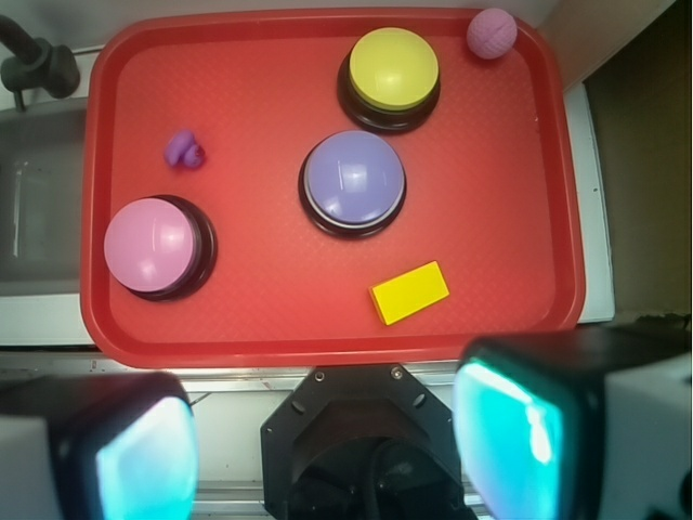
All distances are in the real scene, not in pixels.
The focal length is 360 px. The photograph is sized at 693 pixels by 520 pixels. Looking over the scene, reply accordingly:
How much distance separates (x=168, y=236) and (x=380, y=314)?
0.559 ft

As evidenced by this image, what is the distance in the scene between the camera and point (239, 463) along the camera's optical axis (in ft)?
0.923

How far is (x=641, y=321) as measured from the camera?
0.900 feet

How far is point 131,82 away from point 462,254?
12.81 inches

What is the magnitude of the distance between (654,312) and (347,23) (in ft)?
1.148

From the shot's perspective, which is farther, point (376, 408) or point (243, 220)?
point (243, 220)

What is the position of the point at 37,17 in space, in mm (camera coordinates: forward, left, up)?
(278, 262, 222)

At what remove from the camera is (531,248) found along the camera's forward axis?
29.9cm

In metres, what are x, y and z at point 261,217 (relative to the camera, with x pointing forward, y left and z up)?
(0.296, 0.056, 0.040)

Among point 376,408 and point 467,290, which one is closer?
point 376,408

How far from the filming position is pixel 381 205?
26.5cm

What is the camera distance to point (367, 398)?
0.887ft

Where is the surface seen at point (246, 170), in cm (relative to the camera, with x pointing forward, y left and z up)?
(29.9, 7.0, 7.9)

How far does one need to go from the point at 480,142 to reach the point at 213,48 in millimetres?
249

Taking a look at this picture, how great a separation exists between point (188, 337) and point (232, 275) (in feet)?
0.201

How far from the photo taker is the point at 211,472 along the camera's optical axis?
0.919 ft

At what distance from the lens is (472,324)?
293mm

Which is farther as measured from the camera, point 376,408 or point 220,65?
point 220,65

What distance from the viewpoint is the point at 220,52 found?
0.307 metres

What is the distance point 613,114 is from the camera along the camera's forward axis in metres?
0.286

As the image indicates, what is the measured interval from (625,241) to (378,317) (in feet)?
0.730
